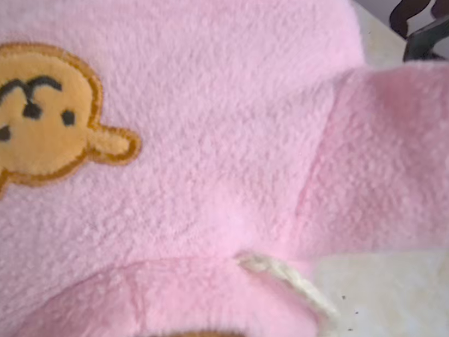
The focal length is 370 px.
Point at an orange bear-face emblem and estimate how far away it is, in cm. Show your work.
Position in the image: (33, 129)
Endpoints: (5, 44), (50, 181)
Span in the image = √((50 − 5)² + (181 − 44)²) = 144 px
Physical span ≈ 3.2 cm
Depth = focal length × physical span / span in the image = 370 × 3.2 / 144 = 8.2 cm
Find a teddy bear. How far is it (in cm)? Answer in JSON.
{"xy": [135, 131], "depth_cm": 8.6}
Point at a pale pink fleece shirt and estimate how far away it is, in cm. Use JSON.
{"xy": [302, 156], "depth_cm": 9.0}
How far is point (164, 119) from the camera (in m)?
0.087
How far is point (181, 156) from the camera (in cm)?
8.5
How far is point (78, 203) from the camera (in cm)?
8.3
